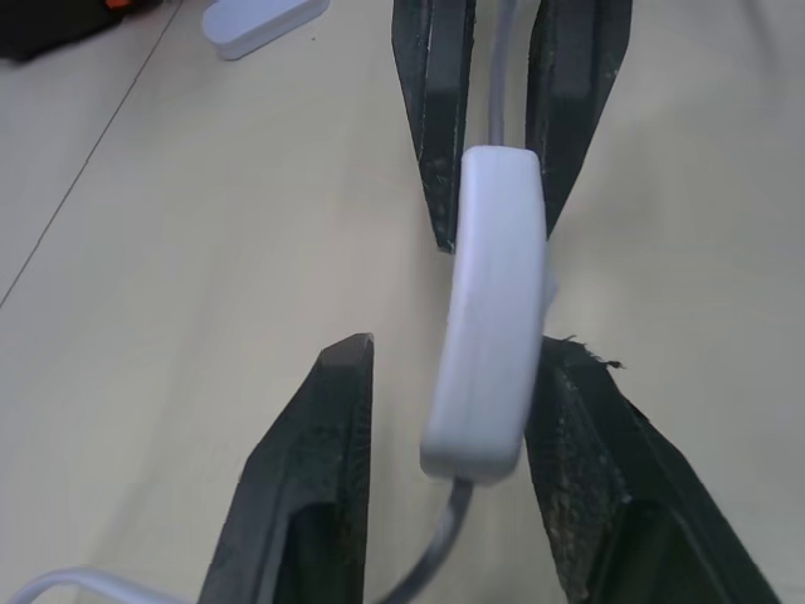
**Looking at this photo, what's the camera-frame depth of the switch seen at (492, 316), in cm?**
The camera is 7.2 centimeters from the switch seen at (492, 316).

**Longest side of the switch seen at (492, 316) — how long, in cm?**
5.3 centimeters, roughly.

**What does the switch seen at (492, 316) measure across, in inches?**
The switch seen at (492, 316): about 0.5 inches.

